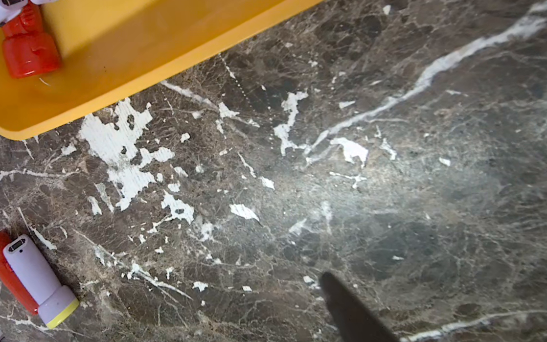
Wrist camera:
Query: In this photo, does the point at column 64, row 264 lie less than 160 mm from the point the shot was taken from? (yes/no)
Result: No.
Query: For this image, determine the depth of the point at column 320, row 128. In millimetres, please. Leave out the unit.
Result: 252
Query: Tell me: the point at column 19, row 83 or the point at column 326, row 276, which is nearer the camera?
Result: point at column 326, row 276
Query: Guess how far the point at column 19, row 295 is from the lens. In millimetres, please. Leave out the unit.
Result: 402
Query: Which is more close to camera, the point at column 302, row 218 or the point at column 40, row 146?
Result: point at column 302, row 218
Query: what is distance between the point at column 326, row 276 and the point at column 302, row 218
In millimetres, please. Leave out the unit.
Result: 170
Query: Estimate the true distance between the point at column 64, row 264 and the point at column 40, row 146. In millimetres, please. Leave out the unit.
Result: 150
